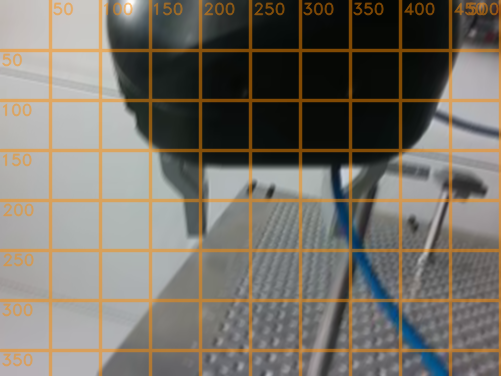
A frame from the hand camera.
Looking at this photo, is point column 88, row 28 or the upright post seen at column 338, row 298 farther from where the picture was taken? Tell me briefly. That would be point column 88, row 28.
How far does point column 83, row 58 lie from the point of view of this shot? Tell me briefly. It's about 151 cm away.
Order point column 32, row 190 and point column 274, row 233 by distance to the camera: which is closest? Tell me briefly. The nearer one is point column 274, row 233.
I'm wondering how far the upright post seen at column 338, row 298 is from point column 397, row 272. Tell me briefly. Just about 29 cm.
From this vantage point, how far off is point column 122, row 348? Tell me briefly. Estimated at 32 cm.
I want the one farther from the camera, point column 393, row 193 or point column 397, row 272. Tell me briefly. Point column 393, row 193 lies farther out.
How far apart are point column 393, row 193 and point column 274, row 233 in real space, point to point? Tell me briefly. Approximately 67 cm.
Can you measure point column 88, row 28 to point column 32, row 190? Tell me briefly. I get 53 cm.
